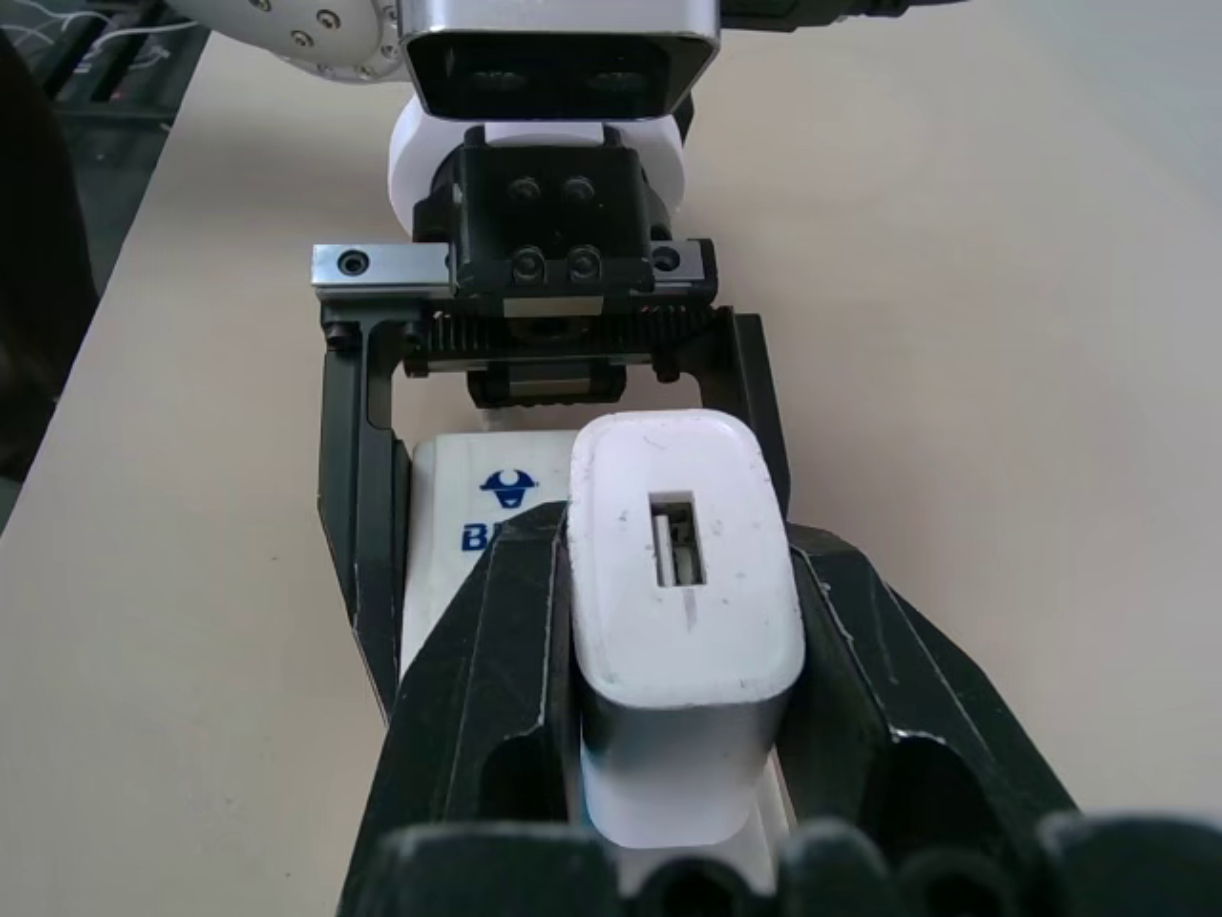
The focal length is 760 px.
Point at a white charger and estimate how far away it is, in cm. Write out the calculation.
Location: (690, 648)
Opposite edges: (575, 635), (800, 620)
Apparent span = √((800 − 575)² + (635 − 620)²) = 225 px
Physical span ≈ 2.2 cm
Distance from the camera = focal length × physical span / apparent span = 760 × 2.2 / 225 = 7.4 cm
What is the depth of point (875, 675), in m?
0.06
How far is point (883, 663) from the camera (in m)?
0.07
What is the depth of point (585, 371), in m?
0.17
